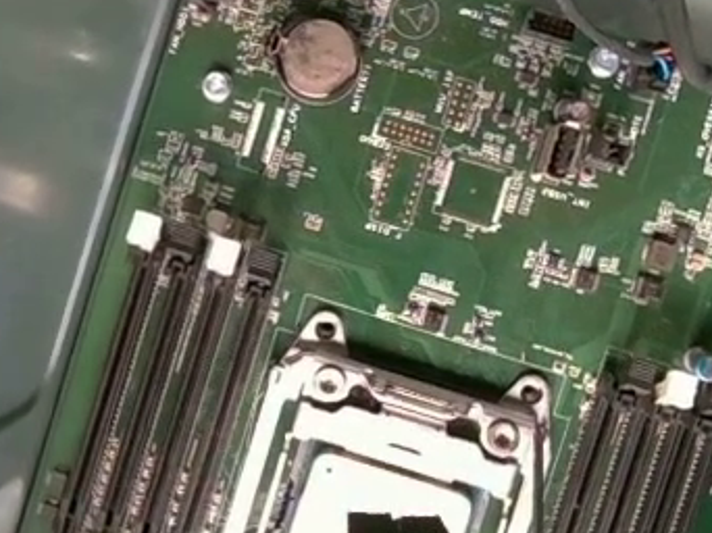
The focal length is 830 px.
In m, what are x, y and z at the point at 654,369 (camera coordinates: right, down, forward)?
(0.071, 0.024, 0.199)

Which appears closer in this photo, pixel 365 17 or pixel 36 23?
pixel 36 23

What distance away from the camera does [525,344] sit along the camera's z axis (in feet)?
0.715

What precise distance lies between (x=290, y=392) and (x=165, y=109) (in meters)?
0.081

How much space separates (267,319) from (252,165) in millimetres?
41

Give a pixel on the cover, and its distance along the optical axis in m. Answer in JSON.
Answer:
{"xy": [388, 404], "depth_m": 0.214}

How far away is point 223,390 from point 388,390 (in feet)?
0.140

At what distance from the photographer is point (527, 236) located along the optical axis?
8.48 inches

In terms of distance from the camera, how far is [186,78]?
0.214 meters

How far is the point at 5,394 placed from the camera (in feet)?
0.620

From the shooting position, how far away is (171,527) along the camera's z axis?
22.3 centimetres

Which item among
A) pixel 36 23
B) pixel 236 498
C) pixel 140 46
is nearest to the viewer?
pixel 36 23

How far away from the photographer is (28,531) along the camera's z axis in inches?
8.83

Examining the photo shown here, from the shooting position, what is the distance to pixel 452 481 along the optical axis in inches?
8.50

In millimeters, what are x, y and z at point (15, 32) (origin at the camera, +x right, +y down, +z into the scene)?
(-59, -40, 137)

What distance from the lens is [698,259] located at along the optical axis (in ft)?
0.703

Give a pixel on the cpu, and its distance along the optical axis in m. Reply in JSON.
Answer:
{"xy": [319, 498], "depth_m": 0.215}

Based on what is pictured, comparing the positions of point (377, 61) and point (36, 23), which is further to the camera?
point (377, 61)

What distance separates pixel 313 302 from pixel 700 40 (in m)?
0.128
